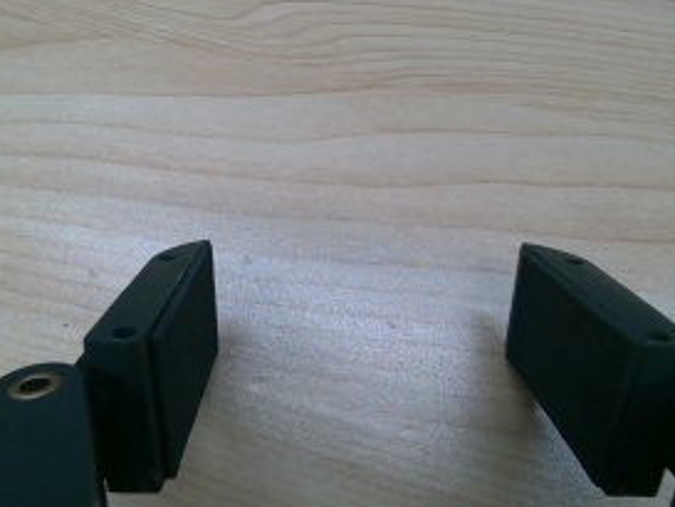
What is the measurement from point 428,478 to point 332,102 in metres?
0.093

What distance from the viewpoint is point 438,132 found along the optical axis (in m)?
0.138

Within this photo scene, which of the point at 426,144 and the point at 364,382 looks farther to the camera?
the point at 426,144

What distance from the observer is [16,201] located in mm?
122

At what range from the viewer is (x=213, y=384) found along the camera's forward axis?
102mm

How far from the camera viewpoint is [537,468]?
0.319ft

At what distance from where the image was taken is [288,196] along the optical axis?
126 millimetres

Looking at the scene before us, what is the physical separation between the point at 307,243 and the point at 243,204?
0.72 inches

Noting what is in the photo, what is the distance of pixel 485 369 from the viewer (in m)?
0.106

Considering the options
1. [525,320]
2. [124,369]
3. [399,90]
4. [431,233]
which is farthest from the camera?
[399,90]

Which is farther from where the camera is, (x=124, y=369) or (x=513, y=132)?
(x=513, y=132)

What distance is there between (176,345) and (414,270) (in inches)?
2.35

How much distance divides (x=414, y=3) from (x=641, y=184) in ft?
0.272

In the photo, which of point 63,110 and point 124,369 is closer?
point 124,369

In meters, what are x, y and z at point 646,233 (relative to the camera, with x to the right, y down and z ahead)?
(0.071, -0.004, 0.125)

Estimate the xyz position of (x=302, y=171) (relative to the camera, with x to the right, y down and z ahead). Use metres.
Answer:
(-0.008, -0.019, 0.129)

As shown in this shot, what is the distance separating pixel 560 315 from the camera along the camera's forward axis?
8.0cm

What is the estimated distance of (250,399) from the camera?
101mm

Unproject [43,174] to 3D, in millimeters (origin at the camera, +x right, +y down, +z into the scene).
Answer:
(-70, -19, 126)

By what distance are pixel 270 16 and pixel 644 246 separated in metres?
0.117

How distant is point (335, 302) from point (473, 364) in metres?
0.030

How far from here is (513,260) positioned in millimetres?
120

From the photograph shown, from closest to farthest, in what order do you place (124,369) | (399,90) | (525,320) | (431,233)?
1. (124,369)
2. (525,320)
3. (431,233)
4. (399,90)
